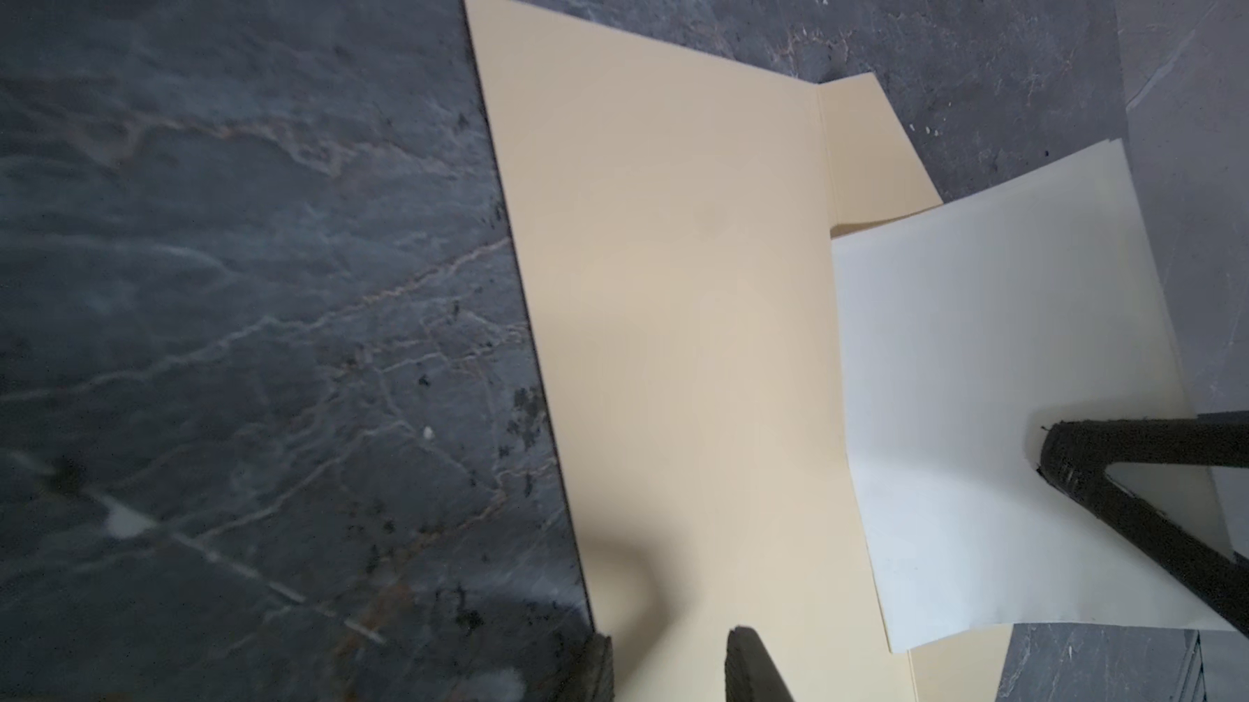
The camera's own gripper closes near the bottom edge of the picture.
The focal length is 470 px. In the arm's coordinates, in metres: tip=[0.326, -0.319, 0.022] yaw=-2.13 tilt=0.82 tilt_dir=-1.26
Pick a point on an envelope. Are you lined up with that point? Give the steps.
Envelope: at (691, 169)
Where the gripper would land if lowered vertically: (640, 651)
Gap right in the image ≈ 0.011 m
Gap up in the image ≈ 0.106 m
Image right, in the arm's axes = (cos(yaw), sin(yaw)) = (cos(-2.13), sin(-2.13)) = (-0.531, -0.848)
Image up, in the arm's axes = (-sin(yaw), cos(yaw)) = (0.848, -0.531)
Move = gap right × image right + gap up × image up = 0.011 × (-0.531, -0.848) + 0.106 × (0.848, -0.531) = (0.084, -0.066) m
New position = tip + move = (0.326, -0.319) + (0.084, -0.066) = (0.410, -0.385) m
Distance to move = √(0.084² + (-0.066)²) = 0.107 m
Lined up (within 0.02 m)? 0.107 ≥ 0.02, so no
